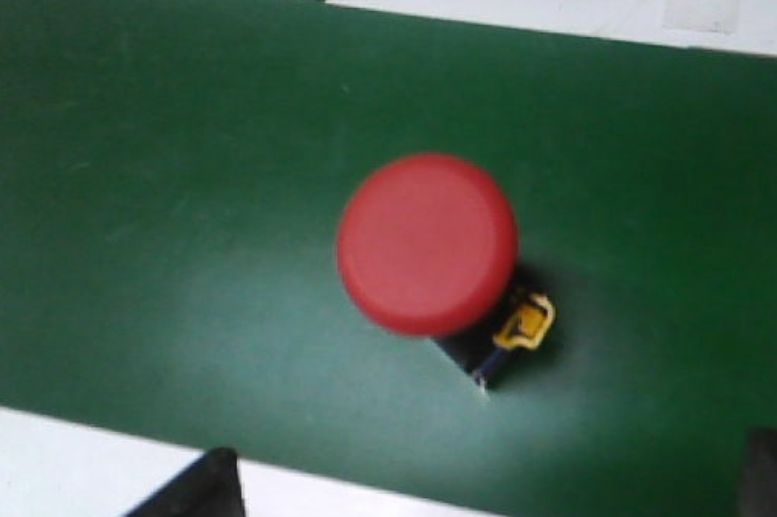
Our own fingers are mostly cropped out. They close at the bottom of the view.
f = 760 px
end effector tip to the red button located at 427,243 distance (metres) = 0.06
